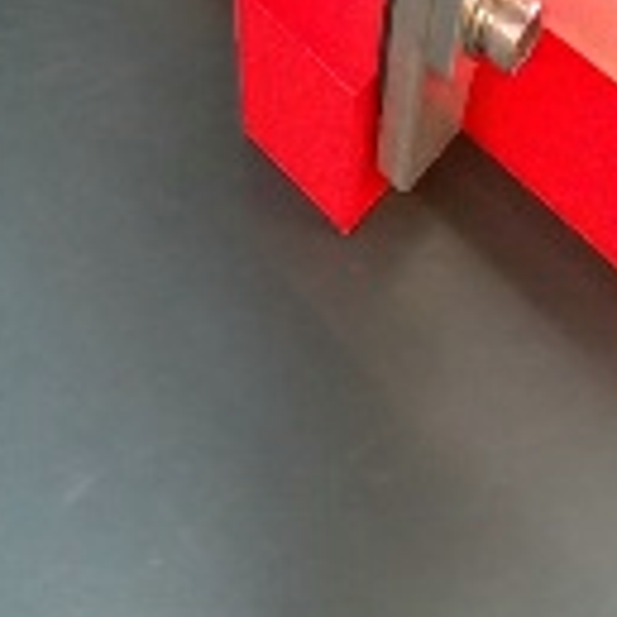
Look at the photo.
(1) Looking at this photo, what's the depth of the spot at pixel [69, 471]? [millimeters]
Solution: 129 millimeters.
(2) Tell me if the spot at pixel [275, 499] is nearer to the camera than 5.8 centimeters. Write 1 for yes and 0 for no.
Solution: 0
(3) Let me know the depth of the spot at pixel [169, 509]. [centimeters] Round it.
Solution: 13 centimeters.
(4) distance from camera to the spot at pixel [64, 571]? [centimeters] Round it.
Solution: 12 centimeters.
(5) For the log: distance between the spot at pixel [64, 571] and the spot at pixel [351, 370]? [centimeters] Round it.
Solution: 5 centimeters.
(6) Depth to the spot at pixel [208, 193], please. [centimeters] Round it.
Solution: 15 centimeters.
